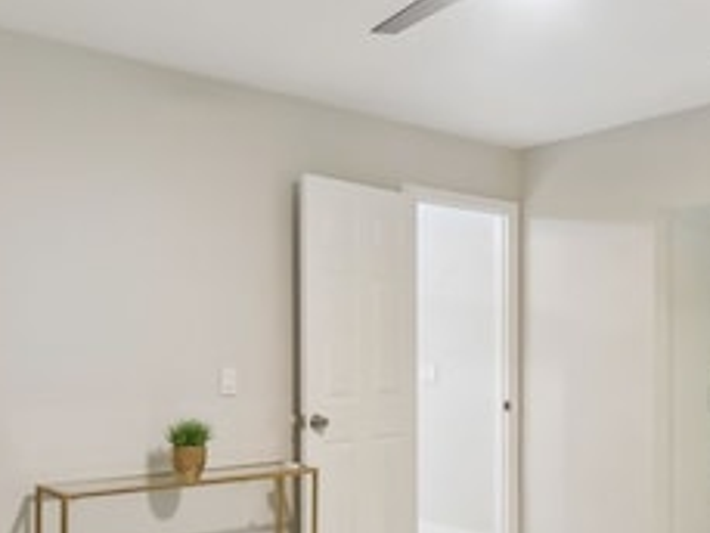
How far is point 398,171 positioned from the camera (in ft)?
15.2

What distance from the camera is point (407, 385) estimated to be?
4.50m

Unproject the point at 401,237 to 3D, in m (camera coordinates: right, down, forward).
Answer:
(0.26, -0.13, 4.51)

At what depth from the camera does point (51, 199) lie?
3.53m

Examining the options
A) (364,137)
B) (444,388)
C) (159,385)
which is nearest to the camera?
(159,385)

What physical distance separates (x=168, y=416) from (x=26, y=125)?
127cm

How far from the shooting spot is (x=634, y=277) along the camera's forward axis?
14.8 ft

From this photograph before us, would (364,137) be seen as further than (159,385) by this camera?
Yes

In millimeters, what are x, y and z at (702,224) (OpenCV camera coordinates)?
(1976, -226, 4788)

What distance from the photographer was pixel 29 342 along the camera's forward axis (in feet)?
11.2

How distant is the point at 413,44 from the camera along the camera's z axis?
11.6 feet

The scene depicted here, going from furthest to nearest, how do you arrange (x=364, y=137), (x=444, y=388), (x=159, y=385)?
(x=444, y=388)
(x=364, y=137)
(x=159, y=385)

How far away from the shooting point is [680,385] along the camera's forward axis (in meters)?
4.55

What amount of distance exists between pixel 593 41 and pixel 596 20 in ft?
0.72

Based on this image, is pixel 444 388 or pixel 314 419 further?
pixel 444 388

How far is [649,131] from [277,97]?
1921 mm

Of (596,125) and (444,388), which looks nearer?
(596,125)

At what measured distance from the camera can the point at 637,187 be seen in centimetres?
454

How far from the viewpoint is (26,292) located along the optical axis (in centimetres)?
344

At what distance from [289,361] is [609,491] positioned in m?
1.89

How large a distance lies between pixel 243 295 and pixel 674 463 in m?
2.43

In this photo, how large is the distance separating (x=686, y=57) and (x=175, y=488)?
2.73 metres

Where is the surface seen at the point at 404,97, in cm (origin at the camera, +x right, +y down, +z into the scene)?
(26, -79, 424)
